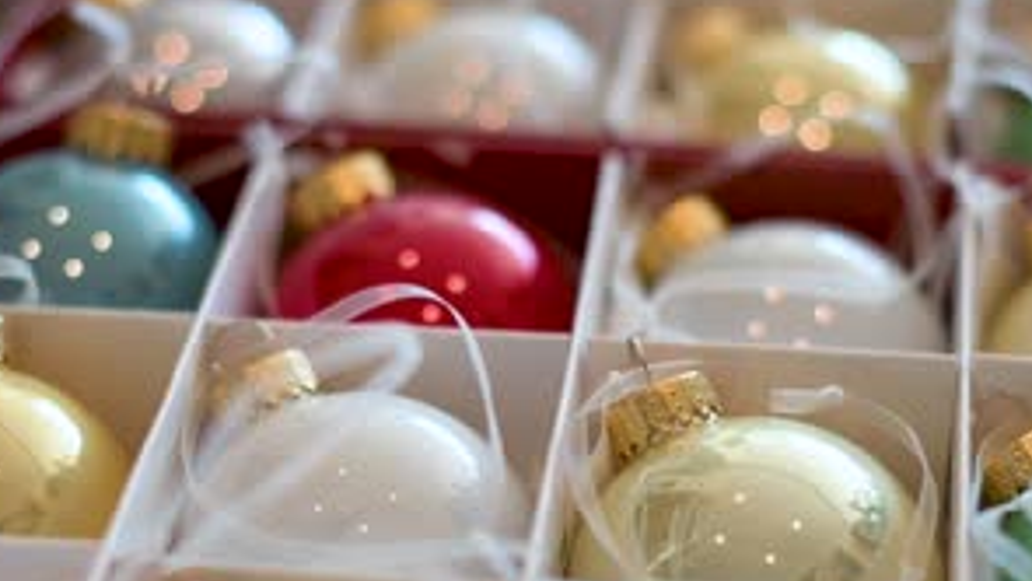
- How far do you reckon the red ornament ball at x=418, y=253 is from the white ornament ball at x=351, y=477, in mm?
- roughly 80 mm
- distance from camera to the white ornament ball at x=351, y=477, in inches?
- roughly 26.5 in
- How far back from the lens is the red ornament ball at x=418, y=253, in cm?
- roughly 74.2 cm
